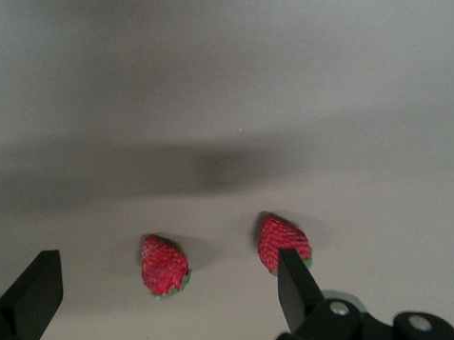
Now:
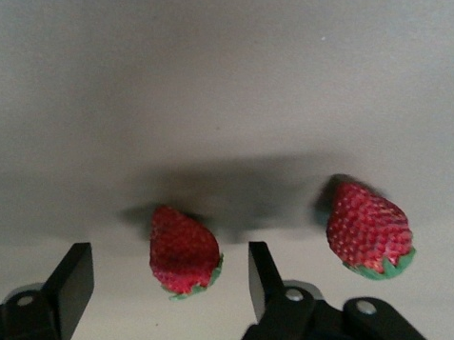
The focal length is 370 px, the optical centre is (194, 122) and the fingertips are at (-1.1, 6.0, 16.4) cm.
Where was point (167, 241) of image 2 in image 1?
[151, 255]
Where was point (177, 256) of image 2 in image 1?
[159, 268]
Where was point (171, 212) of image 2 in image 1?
[155, 237]
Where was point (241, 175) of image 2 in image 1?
[200, 213]
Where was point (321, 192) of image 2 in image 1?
[253, 224]
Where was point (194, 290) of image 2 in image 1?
[171, 291]
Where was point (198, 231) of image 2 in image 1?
[174, 251]
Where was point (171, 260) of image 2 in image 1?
[155, 271]
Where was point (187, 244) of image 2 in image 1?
[164, 256]
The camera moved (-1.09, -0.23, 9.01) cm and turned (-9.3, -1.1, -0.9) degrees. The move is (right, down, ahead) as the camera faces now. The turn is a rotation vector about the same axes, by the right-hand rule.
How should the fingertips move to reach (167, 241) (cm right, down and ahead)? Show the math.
Match in image 1: (151, 255)
Lens distortion: small
With the camera's turn undone = (151, 255) rotated by (9.3, 1.1, 0.9) degrees = (158, 190)
Parallax in y = 190 - 241 = -51 px
Pixels from centre = 190 - 122 = 68 px
Depth = (focal length · move down - pixels from centre · move ahead) / parallax = (370 · (-0.23) - 68 · 9.01) / (-51) = (-85.1 - 612.68) / (-51) = -697.78 / (-51) = 13.7 cm
Right of the camera = (x - centre x) · depth / focal length = (167 - 194) · 13.7 / 370 = -1.0 cm
Down from the camera = (y - centre y) · depth / focal length = (241 - 122) · 13.7 / 370 = 4.4 cm
Offset = (right, down, depth) - fingertips = (-1.0, 4.4, 13.7) - (-1.1, 6.0, 16.4) = (0.1, -1.6, -2.7) cm
Between the fingers? no
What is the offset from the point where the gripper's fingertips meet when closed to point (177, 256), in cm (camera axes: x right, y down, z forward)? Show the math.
Match in image 1: (159, 268)
Lens distortion: small
With the camera's turn undone = (159, 268) rotated by (9.3, 1.1, 0.9) degrees = (166, 202)
Parallax in y = 202 - 256 = -54 px
Pixels from centre = 202 - 122 = 80 px
Depth = (focal length · move down - pixels from centre · move ahead) / parallax = (370 · (-0.23) - 80 · 9.01) / (-54) = (-85.1 - 720.8) / (-54) = -805.9 / (-54) = 14.9 cm
Right of the camera = (x - centre x) · depth / focal length = (177 - 194) · 14.9 / 370 = -0.7 cm
Down from the camera = (y - centre y) · depth / focal length = (256 - 122) · 14.9 / 370 = 5.4 cm
Offset = (right, down, depth) - fingertips = (-0.7, 5.4, 14.9) - (-1.1, 6.0, 16.4) = (0.4, -0.6, -1.5) cm
Between the fingers? yes
